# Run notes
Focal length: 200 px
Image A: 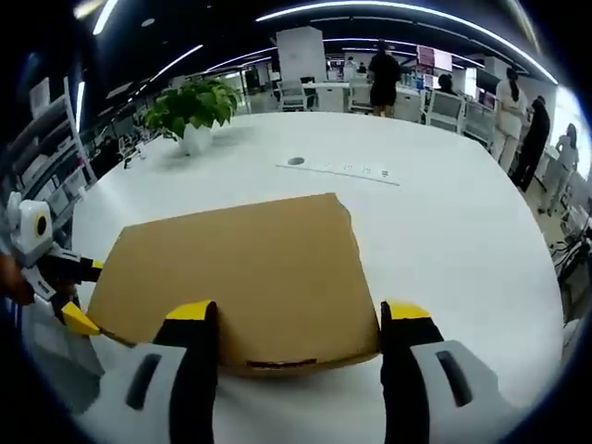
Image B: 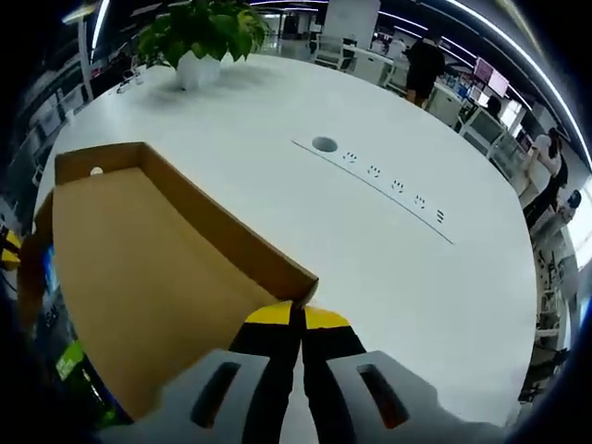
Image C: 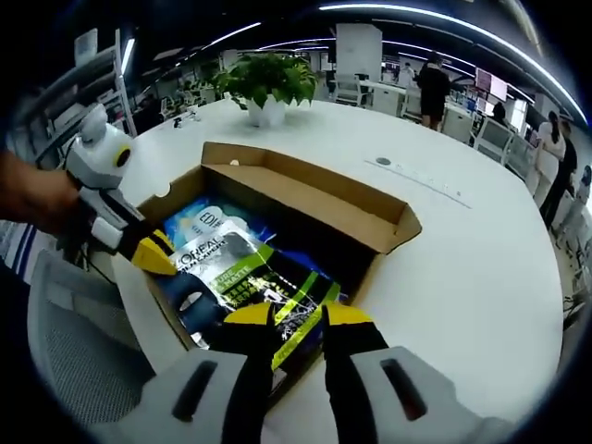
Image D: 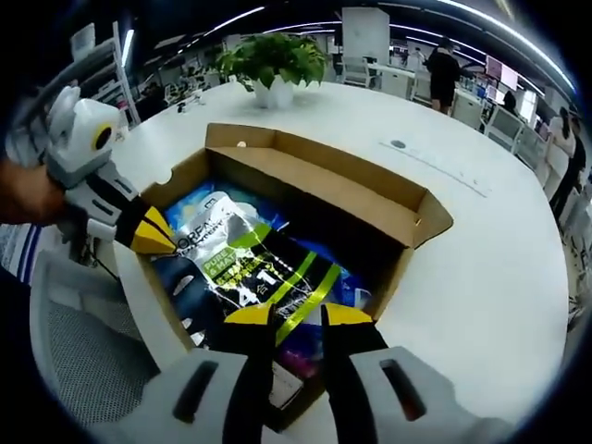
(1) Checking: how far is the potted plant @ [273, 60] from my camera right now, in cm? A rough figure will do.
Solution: Roughly 45 centimeters.
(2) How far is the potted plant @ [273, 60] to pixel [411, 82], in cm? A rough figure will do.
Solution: Roughly 277 centimeters.
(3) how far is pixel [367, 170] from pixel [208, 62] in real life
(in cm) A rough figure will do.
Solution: Roughly 682 centimeters.
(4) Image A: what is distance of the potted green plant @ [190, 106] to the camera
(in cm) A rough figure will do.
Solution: Roughly 51 centimeters.
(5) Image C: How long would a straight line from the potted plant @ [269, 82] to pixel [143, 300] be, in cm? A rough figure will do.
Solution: Roughly 65 centimeters.
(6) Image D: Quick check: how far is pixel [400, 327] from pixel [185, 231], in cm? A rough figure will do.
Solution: Roughly 25 centimeters.
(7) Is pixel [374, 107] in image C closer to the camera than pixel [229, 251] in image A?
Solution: No.
